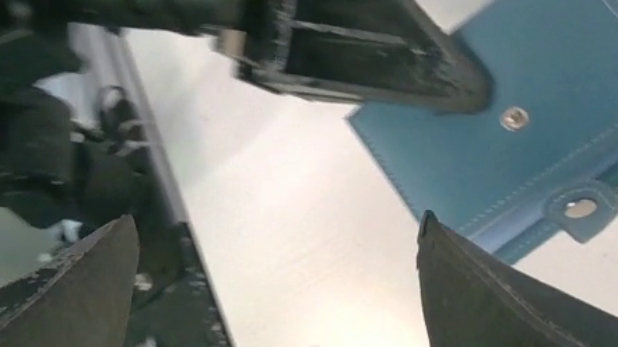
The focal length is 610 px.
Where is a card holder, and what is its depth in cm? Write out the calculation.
Position in the image: (518, 170)
Opposite edges: (458, 31), (612, 219)
Size in pixels = √((612 − 458)² + (219 − 31)²) = 243 px
Physical size ≈ 8.9 cm
Depth = focal length × physical size / size in pixels = 610 × 8.9 / 243 = 22.3 cm
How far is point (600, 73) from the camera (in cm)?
21.0
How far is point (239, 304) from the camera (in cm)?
43.3
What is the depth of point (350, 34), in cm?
23.7
